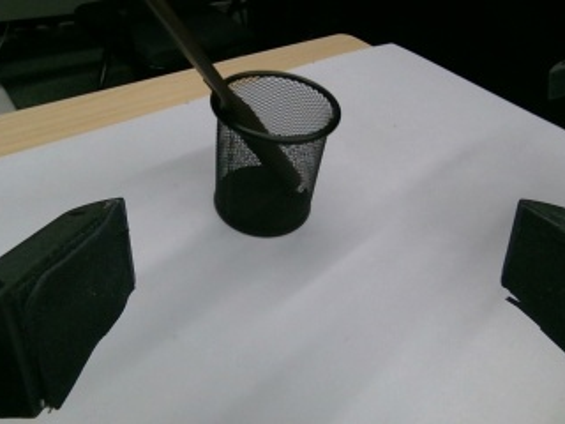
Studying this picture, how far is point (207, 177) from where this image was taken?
34.8cm

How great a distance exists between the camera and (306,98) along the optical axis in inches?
11.58

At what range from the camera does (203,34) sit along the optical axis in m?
1.049

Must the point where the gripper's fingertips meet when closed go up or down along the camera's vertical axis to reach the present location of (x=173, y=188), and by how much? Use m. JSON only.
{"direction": "up", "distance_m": 0.023}

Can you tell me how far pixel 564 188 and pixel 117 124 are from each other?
1.576 feet

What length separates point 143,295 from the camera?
0.260 meters

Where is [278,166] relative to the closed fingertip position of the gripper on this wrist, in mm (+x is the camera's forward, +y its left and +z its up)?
(146, 16, 32)

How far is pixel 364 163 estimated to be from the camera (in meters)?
0.394

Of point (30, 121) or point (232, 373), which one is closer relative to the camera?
point (232, 373)

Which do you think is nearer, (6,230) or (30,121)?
(6,230)

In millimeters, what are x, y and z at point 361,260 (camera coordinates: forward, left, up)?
(305, -63, -39)

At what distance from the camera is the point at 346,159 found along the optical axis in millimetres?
393

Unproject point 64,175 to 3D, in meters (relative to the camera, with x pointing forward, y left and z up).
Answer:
(0.328, 0.184, 0.031)

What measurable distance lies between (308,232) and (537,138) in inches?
14.25

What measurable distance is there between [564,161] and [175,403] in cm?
49.3

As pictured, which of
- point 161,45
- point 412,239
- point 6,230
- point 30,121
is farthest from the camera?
point 161,45

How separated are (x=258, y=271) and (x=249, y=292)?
0.064ft

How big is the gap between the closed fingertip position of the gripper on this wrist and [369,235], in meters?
0.223

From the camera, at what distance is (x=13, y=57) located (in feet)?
5.383

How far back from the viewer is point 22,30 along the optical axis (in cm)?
175.0

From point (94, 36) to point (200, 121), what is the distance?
33.65 inches

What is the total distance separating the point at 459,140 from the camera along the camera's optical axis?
17.68 inches

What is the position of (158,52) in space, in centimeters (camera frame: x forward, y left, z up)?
(96.1, 31.0, 39.8)

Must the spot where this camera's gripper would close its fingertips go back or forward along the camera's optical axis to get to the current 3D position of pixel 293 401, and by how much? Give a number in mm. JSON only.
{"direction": "forward", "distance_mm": 114}

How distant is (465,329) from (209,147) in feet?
0.899

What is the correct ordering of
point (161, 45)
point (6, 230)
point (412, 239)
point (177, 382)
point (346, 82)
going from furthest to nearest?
point (161, 45)
point (346, 82)
point (412, 239)
point (6, 230)
point (177, 382)

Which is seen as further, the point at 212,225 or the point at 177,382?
the point at 212,225
